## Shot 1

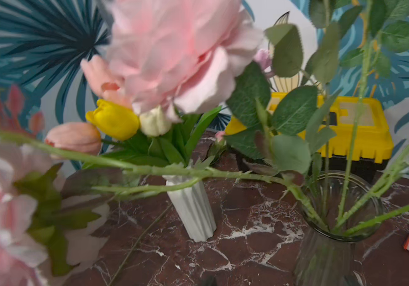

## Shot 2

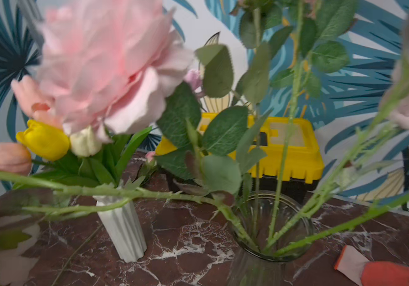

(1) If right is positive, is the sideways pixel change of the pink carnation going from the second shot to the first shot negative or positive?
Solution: positive
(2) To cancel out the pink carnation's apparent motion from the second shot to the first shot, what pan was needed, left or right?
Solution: right
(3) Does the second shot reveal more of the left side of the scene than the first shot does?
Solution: no
